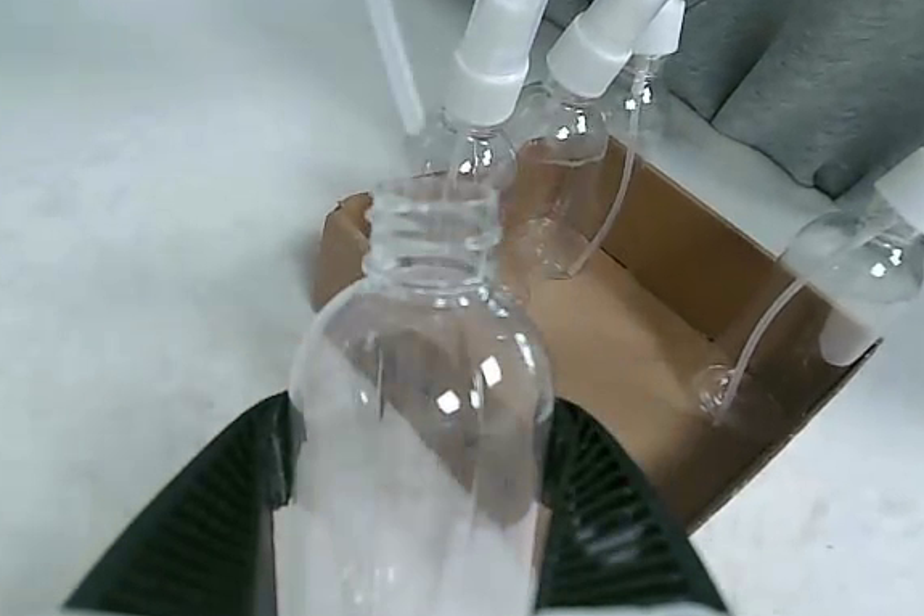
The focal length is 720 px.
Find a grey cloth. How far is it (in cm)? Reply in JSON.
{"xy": [801, 60], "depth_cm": 34.1}
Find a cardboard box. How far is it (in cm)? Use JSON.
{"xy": [632, 328], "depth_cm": 32.5}
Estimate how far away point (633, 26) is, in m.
0.217
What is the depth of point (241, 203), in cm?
33.1
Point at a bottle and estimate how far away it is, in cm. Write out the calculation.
Position in the image: (421, 390)
Endpoints: (294, 432), (546, 436)
Apparent size = √((546 - 294)² + (436 - 432)²) = 252 px
Actual size ≈ 4.4 cm
Distance = focal length · actual size / apparent size = 720 · 4.4 / 252 = 12.6 cm
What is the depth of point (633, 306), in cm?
33.5
